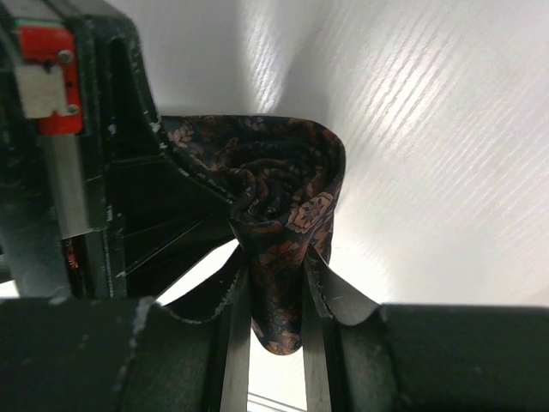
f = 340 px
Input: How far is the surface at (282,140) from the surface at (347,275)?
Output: 118 millimeters
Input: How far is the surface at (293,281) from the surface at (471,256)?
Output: 151 millimeters
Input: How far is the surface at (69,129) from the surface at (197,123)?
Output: 105 millimeters
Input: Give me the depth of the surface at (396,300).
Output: 255 millimeters
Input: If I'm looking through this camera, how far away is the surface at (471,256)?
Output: 221 millimeters
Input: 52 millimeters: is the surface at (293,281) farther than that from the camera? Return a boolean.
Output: true
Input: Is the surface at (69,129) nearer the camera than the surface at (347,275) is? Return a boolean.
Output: true
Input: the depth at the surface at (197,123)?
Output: 177 millimeters
